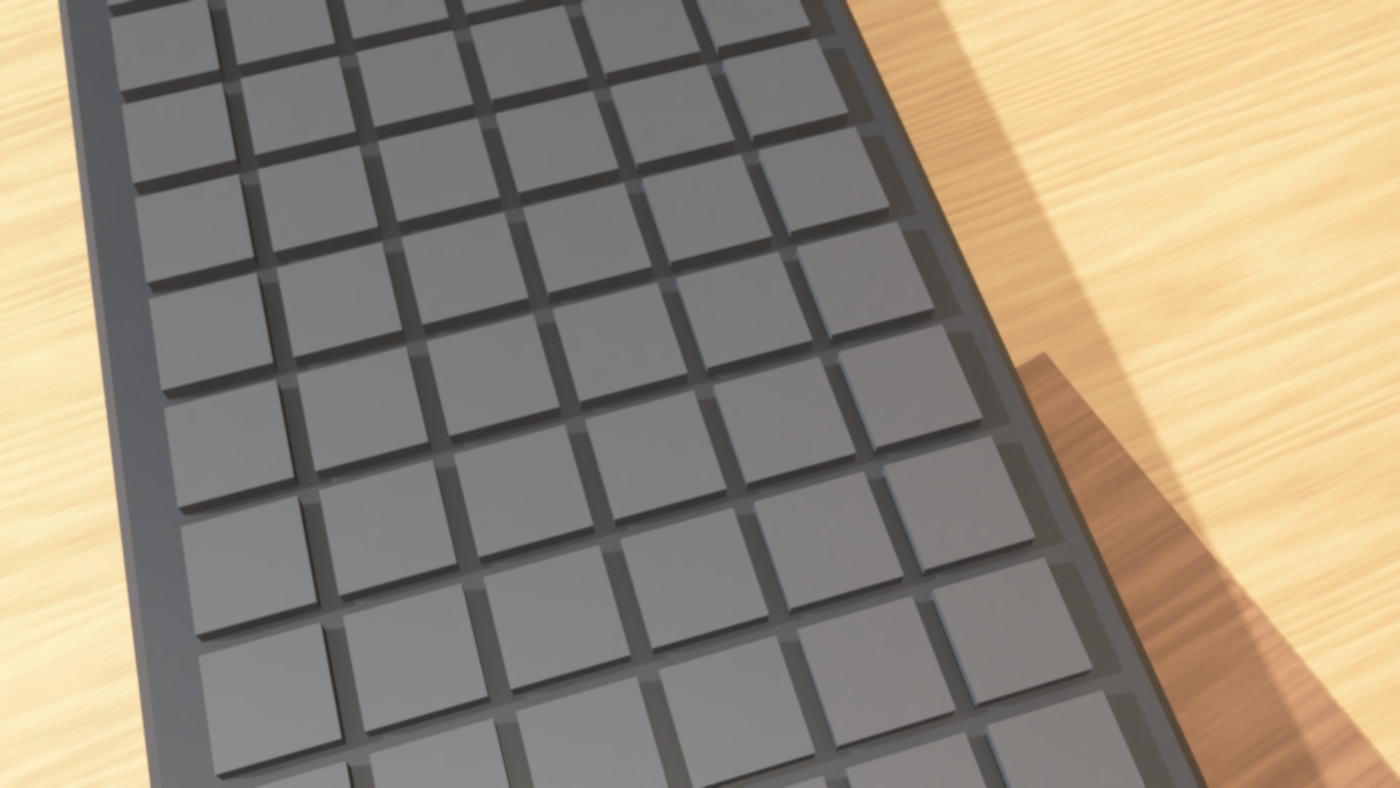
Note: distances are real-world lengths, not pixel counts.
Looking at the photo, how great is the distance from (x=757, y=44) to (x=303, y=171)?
76 mm

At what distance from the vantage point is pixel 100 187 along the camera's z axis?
224 millimetres

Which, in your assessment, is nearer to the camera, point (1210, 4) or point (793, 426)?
point (793, 426)

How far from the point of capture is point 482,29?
9.26 inches

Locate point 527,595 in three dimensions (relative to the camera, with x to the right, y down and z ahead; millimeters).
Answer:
(-23, 27, 189)

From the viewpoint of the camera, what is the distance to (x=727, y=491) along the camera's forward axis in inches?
7.86

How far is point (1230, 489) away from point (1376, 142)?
2.95 inches

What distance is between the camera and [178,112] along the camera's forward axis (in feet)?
0.746

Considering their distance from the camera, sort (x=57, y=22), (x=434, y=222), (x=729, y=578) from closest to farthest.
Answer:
(x=729, y=578), (x=434, y=222), (x=57, y=22)

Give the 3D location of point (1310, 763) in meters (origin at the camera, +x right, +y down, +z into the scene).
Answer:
(0.084, 0.051, 0.196)

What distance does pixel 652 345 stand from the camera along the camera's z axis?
207 mm

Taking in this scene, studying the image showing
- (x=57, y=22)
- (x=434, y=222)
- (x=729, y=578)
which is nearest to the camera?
(x=729, y=578)

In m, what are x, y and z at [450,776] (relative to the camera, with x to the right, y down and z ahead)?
(-0.031, 0.048, 0.178)

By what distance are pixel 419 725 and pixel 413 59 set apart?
109 millimetres

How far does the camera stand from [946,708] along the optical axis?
18.2 centimetres

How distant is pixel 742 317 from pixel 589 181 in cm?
3.5

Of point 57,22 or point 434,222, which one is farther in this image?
point 57,22

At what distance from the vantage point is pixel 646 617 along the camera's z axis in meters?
0.188

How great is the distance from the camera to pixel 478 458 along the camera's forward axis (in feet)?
0.652

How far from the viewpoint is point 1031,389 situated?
0.731 feet

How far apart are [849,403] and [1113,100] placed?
3.38 inches
